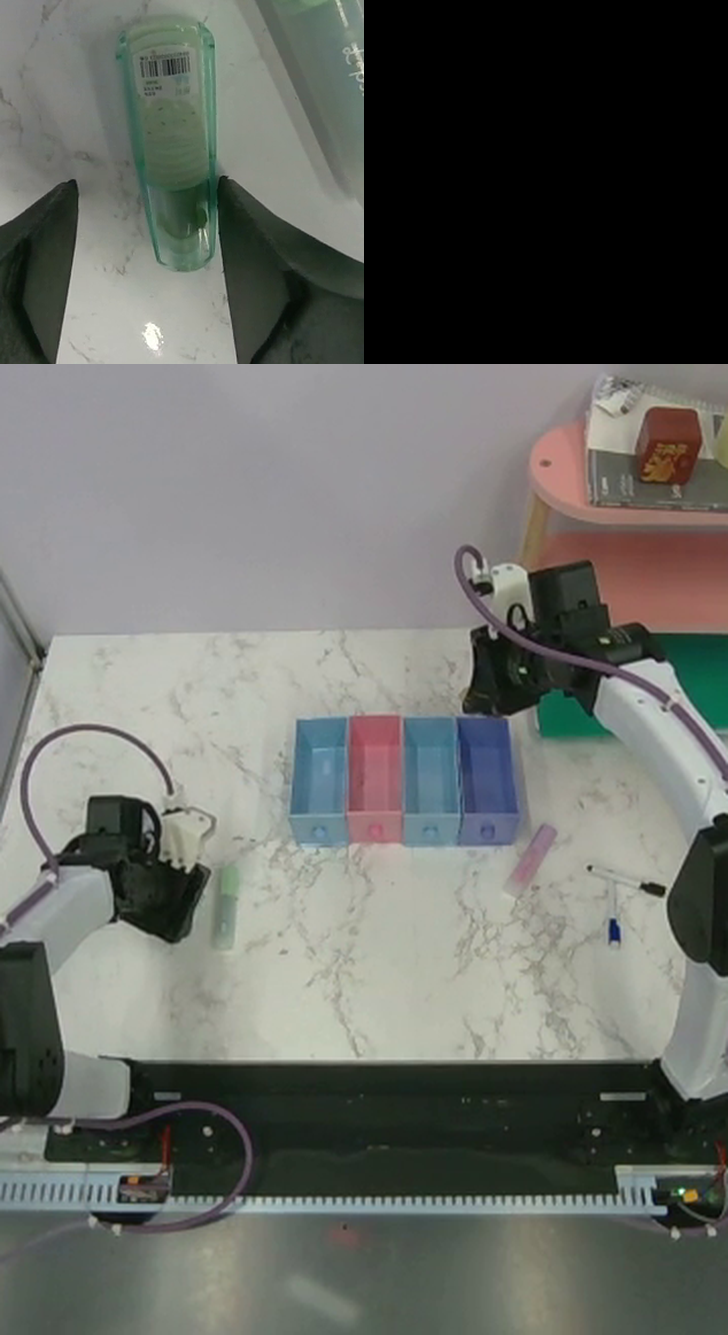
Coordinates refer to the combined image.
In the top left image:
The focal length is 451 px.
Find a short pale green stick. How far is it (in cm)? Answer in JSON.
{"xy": [168, 146], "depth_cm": 12.9}
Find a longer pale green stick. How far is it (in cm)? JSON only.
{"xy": [328, 30], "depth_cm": 11.4}
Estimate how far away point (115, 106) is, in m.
0.14
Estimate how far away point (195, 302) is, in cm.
17.3
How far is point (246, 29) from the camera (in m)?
0.13
